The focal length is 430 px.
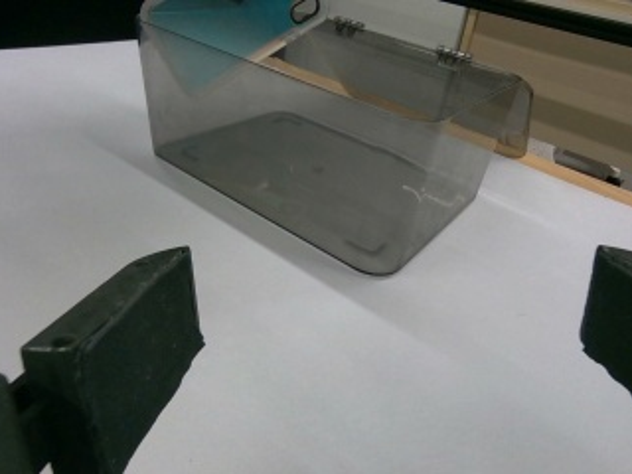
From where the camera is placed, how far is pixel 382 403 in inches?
7.30

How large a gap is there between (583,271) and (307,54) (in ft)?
1.010

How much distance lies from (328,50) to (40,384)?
39.0 centimetres

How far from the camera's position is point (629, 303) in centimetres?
7.2

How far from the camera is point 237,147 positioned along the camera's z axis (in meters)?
0.277

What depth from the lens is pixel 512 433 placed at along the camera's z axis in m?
0.178

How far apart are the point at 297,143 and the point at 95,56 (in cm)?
41.2

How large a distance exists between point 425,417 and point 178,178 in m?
0.236

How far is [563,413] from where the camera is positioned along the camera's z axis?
18.8cm

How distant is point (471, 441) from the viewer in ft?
0.570

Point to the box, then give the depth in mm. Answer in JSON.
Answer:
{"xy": [313, 149], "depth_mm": 237}

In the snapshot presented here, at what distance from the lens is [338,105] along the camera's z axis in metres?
0.214

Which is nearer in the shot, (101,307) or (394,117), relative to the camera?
(101,307)

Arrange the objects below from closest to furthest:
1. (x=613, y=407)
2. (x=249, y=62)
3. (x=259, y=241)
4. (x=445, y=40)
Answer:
1. (x=613, y=407)
2. (x=249, y=62)
3. (x=259, y=241)
4. (x=445, y=40)

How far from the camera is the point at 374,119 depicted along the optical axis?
0.206 meters

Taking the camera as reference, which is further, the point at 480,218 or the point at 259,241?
the point at 480,218

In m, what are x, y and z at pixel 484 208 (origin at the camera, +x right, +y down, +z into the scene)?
(0.136, -0.023, 0.334)

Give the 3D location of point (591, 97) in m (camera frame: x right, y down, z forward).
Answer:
(0.809, -0.410, 1.188)
